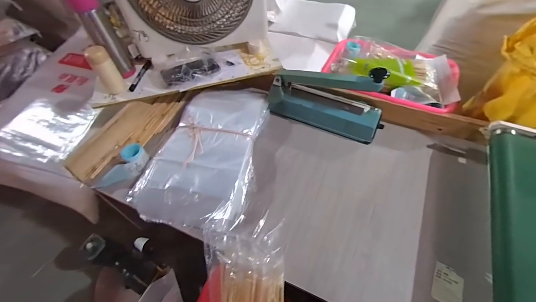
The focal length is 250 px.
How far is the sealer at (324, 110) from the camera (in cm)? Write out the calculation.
Edge pixels: (268, 97), (381, 110)
Real size ≈ 29.8 cm
Size in the image = √((381 − 268)² + (110 − 97)²) = 114 px
Distance from the camera = focal length × real size / size in the image = 250 × 29.8 / 114 = 65.4 cm
